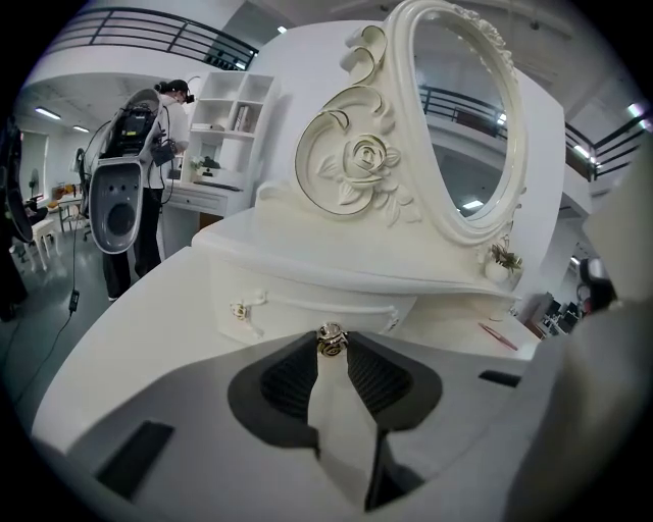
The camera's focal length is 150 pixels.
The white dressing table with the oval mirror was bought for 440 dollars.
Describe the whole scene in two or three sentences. A white vanity with a carved rose and an ornate oval mirror fills the middle of a wide fisheye view, with a small potted plant and a reddish pen-like object on its right side. Dark gripper fingers reach in from the bottom, close to a decorative metal knob on the furniture. At the left, a person wearing a cap and a large grey backpack-like device stands by white shelves, beneath an upper level with dark railings.
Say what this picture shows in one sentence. A fisheye view from a gripper shows an ornate white dressing table with an oval mirror, in a large room where a person stands at the left wearing bulky equipment.
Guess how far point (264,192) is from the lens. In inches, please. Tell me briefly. Approximately 7.1 inches.
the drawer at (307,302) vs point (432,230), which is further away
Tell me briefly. It's point (432,230).
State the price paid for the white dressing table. The white dressing table cost 440 dollars.
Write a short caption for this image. Gripper at an ornate white vanity
